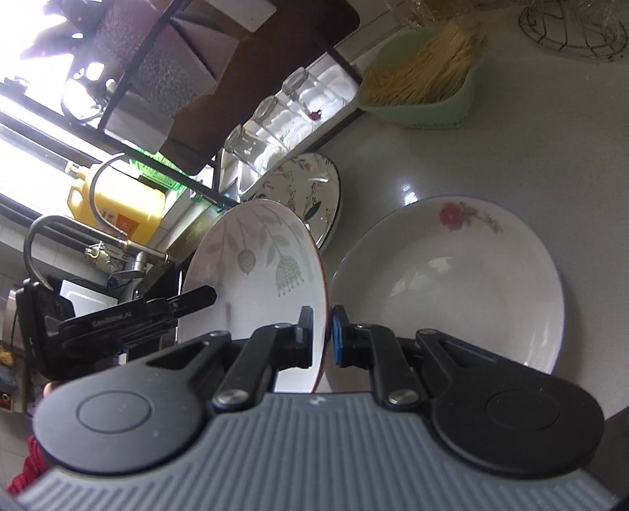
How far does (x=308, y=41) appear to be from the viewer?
353mm

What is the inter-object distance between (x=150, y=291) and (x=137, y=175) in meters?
0.362

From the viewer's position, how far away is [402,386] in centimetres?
5.8

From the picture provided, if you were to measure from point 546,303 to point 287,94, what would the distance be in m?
0.415

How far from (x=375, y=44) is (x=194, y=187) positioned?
418mm

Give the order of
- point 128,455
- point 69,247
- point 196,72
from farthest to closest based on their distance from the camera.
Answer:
point 69,247
point 196,72
point 128,455

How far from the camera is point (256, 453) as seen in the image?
0.039 m

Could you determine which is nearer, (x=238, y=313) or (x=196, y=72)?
(x=238, y=313)

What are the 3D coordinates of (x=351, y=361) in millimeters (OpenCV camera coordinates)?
(11, 40, 94)

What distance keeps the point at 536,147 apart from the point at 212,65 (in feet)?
1.265

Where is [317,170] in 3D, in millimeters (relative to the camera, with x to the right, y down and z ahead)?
(-3, -101, 393)

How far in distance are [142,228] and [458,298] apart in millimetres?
802

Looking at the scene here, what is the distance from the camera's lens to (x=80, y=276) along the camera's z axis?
2.983 feet

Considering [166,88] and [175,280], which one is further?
[175,280]

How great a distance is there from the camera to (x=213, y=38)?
0.911ft

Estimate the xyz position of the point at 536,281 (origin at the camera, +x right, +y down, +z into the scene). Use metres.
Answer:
(0.155, 0.027, 0.163)

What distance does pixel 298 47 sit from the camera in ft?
1.182

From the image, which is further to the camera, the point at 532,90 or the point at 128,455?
the point at 532,90

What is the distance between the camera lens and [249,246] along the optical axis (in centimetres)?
21.4

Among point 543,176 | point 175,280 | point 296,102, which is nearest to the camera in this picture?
point 543,176

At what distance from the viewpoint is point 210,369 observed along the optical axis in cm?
6.9

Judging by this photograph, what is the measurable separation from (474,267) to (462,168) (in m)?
0.108

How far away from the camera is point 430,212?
242 millimetres
